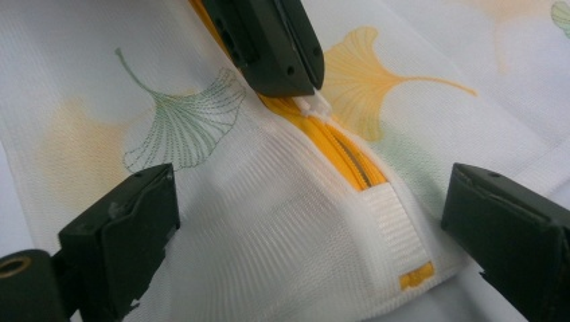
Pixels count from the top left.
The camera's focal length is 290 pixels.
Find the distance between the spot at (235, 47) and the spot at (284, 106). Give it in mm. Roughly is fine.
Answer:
Approximately 29 millimetres.
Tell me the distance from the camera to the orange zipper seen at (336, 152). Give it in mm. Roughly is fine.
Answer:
Approximately 90 millimetres.
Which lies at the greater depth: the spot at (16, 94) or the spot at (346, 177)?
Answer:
The spot at (16, 94).
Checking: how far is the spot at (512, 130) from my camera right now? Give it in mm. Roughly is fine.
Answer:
Approximately 106 millimetres.
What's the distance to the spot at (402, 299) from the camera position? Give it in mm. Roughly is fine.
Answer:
Approximately 73 millimetres.
